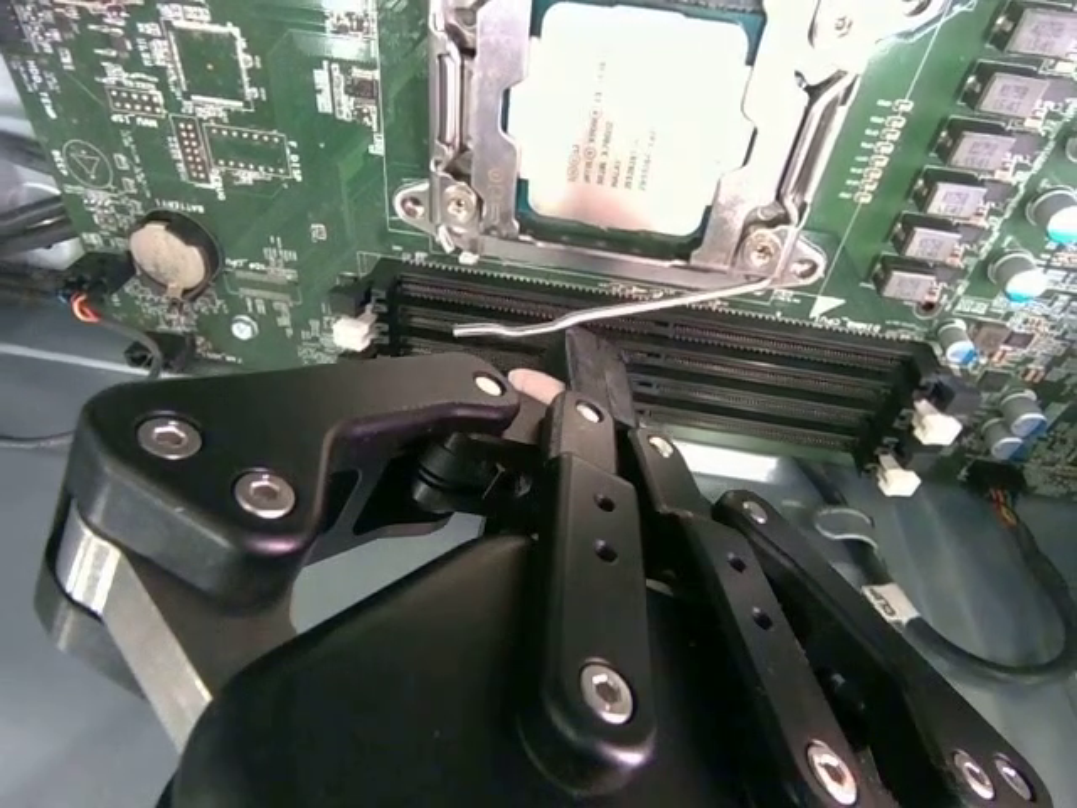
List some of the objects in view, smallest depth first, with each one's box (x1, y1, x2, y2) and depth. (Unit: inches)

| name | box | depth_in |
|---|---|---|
| silver cylindrical capacitor | [1027, 189, 1077, 246] | 5.3 |
| green motherboard | [0, 0, 1077, 497] | 5.5 |
| silver cylindrical capacitor | [988, 251, 1048, 303] | 5.7 |
| silver cylindrical capacitor | [936, 320, 978, 367] | 6.3 |
| silver cylindrical capacitor | [1000, 391, 1047, 438] | 6.7 |
| black cable | [905, 505, 1077, 685] | 6.8 |
| silver cylindrical capacitor | [983, 419, 1023, 461] | 6.9 |
| black cable | [0, 318, 165, 451] | 7.5 |
| black cable | [0, 219, 77, 258] | 7.8 |
| black cable | [796, 460, 848, 507] | 7.9 |

